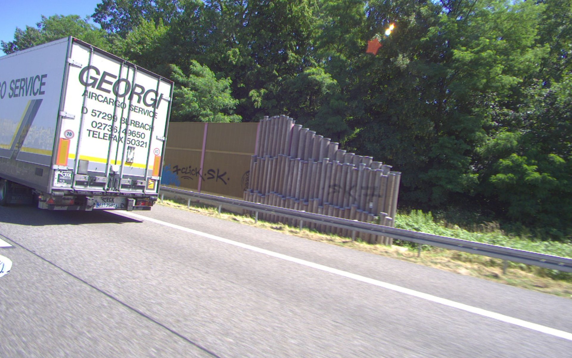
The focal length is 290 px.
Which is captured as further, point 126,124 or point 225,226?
point 225,226

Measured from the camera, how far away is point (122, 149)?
21.2 feet

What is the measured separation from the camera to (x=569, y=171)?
18810 millimetres

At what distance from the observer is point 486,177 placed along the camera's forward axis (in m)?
22.4

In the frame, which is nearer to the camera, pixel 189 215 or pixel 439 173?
pixel 189 215

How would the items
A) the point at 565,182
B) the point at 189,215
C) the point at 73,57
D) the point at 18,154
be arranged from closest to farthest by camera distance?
the point at 73,57 < the point at 18,154 < the point at 189,215 < the point at 565,182

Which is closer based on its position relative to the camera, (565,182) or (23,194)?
(23,194)

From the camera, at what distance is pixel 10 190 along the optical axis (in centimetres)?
802

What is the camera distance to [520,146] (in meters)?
21.5

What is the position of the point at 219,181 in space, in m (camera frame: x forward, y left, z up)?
(16.86, 3.91, 0.28)

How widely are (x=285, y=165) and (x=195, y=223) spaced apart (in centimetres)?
600

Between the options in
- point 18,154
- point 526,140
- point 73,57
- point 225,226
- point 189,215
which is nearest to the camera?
point 73,57

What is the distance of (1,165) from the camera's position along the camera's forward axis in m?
7.80

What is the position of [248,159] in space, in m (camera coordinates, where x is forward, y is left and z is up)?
(15.80, 2.11, 1.42)

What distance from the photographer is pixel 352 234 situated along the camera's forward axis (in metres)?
11.9

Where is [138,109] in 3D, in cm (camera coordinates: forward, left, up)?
(664, 337, 169)

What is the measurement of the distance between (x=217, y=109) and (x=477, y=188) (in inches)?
801

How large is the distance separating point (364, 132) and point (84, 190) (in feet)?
68.2

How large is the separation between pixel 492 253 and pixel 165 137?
8.65 metres

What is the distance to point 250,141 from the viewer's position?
622 inches

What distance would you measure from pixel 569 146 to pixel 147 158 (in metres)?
25.9

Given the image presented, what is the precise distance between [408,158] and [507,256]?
52.9 feet

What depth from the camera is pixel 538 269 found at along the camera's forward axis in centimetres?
850
